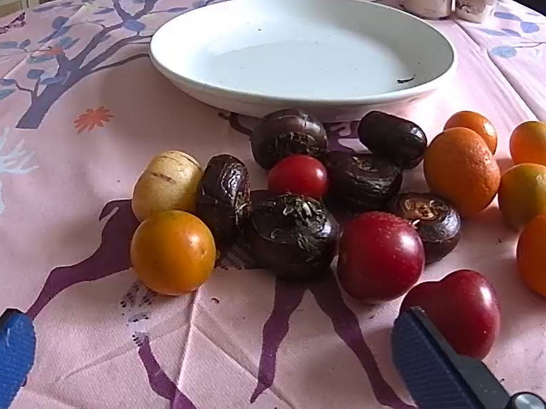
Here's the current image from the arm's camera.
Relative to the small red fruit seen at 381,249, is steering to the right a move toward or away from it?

toward

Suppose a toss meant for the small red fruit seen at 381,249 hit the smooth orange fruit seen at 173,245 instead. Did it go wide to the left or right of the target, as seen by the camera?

left

